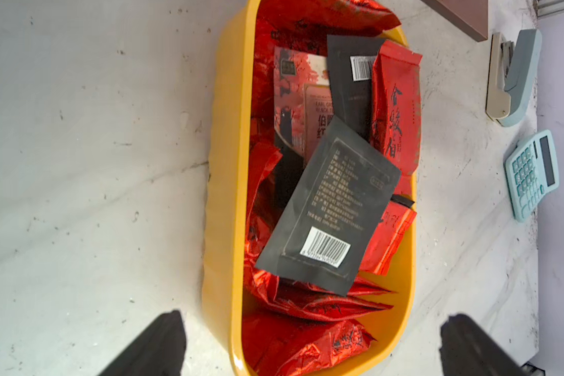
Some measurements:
- Placing a thin print of this photo face down on a lightbox and looking down through the paper, which side would the red foil sachet seen at <394, 135> appear on: right or left?
- left
- Turning the camera which way, left or right, would succeed in moving the red foil sachet seen at <394, 135> toward the centre of the frame?
- right
